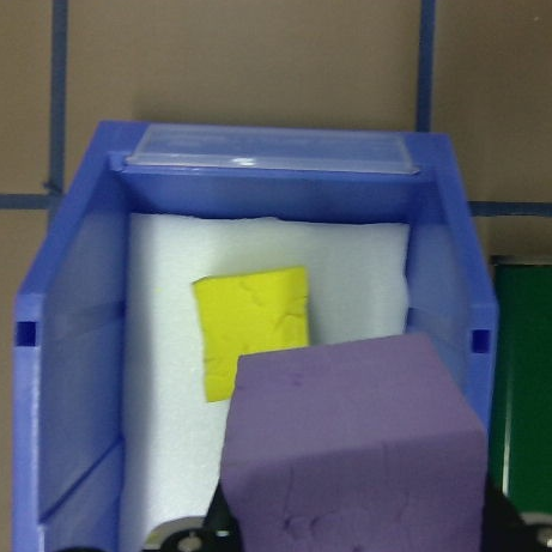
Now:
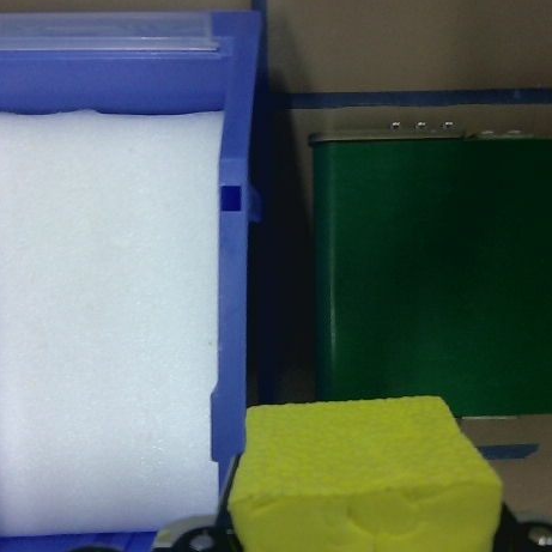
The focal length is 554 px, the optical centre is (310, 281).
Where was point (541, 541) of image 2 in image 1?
on the gripper
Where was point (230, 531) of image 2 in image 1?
on the gripper
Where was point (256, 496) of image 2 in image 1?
moved
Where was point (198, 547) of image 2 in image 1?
on the gripper
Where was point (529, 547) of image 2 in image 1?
on the gripper
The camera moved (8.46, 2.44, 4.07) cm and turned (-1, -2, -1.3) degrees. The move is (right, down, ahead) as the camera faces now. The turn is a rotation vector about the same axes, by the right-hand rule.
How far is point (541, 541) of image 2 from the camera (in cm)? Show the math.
Match in image 1: it moves with the camera, so can't triangulate
Depth by eye ≈ 10.8 cm
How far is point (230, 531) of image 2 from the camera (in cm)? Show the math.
Match in image 1: it moves with the camera, so can't triangulate
Depth by eye ≈ 11.6 cm
